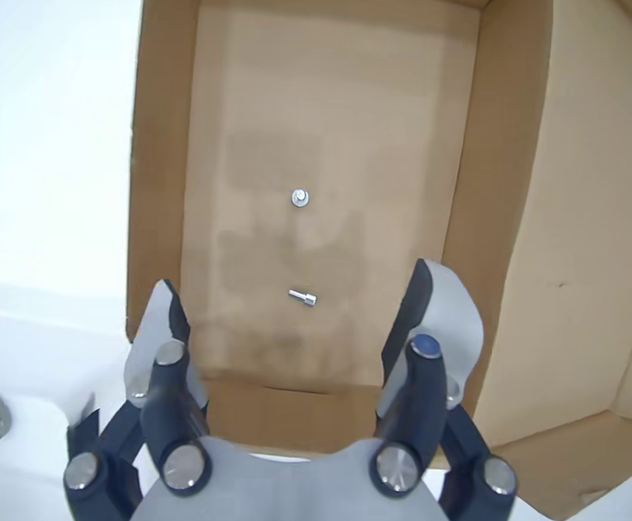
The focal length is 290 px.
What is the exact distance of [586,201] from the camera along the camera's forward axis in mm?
191

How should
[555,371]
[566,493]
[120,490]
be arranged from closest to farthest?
[120,490], [566,493], [555,371]

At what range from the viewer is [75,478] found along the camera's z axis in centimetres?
6.4

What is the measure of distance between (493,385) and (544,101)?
17.0cm

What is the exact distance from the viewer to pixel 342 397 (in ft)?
0.754

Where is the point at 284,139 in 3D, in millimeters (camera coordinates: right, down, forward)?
(-25, -86, 209)

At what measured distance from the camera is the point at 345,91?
0.209 metres

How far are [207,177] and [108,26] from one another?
0.467ft

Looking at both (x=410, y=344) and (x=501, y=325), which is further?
(x=501, y=325)

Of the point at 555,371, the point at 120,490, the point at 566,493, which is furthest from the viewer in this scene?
the point at 555,371

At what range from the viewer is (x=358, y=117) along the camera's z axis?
21.3cm

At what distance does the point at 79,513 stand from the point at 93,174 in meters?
0.231

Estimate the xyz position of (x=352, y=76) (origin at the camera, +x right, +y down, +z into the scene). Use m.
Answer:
(0.025, -0.133, 0.208)

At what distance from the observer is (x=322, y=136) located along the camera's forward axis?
0.212m

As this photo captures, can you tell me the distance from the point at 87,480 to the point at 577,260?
0.273 metres

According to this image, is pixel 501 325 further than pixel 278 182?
No

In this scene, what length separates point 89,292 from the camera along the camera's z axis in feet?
0.721

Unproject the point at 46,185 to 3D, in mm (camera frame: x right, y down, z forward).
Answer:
(-216, -59, 208)

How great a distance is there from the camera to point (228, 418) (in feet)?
0.615

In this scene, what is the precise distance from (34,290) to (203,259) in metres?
0.147

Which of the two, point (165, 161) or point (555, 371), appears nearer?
point (165, 161)

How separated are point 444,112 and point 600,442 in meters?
0.279

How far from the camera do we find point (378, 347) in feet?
0.777
